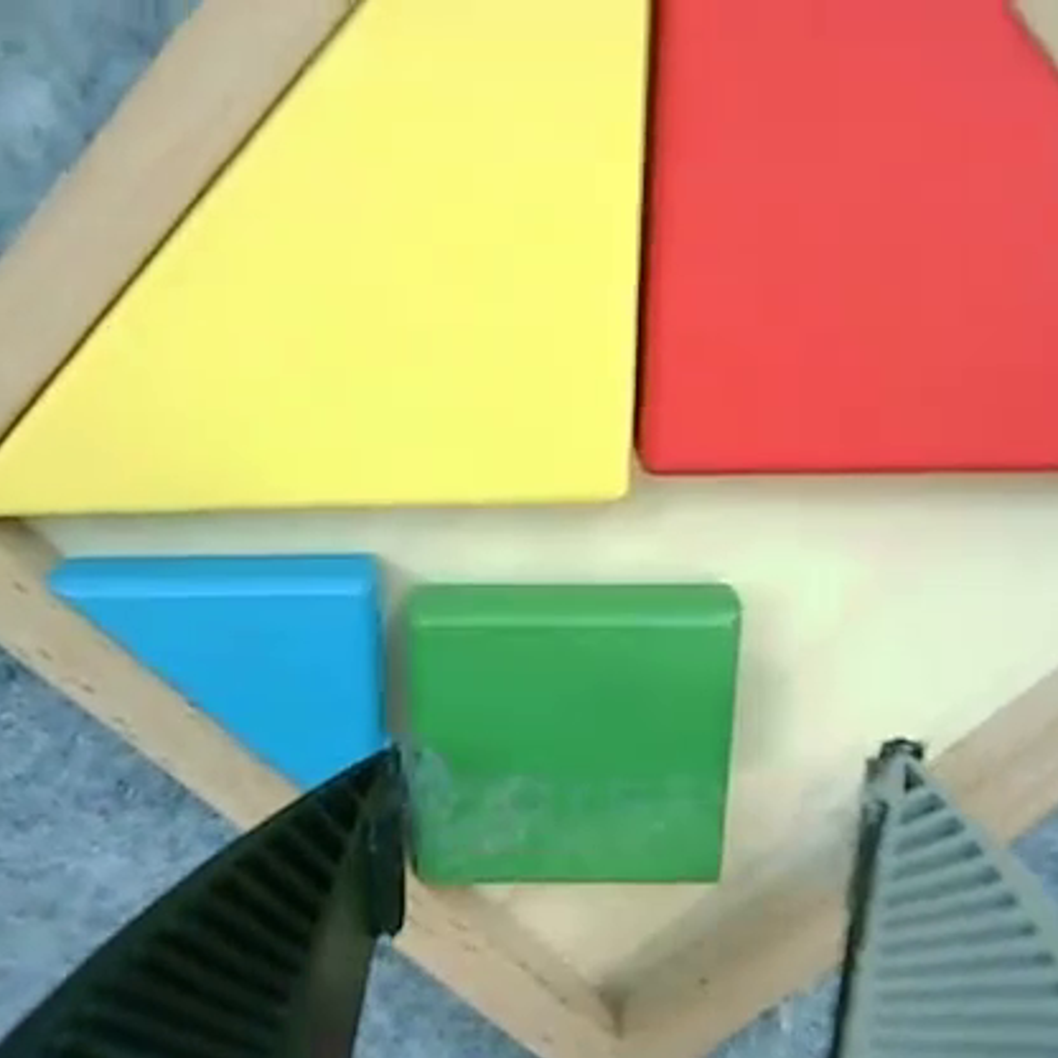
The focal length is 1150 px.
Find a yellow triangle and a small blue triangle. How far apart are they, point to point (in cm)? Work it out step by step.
Yellow triangle: at (375, 283), depth ≈ 10.7 cm
Small blue triangle: at (258, 649), depth ≈ 12.3 cm
Offset in the image plane ≈ 3.7 cm
Depth offset = 12.3 - 10.7 = 1.6 cm
Straight-line distance = √(offset in the image plane² + depth offset²) = √(3.7² + 1.6²) = 4.0 cm
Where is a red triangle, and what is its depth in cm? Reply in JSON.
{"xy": [906, 230], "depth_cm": 10.3}
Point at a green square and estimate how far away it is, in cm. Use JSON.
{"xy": [576, 726], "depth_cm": 12.4}
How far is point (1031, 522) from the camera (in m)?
0.121
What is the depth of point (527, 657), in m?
0.121
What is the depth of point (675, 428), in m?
0.111
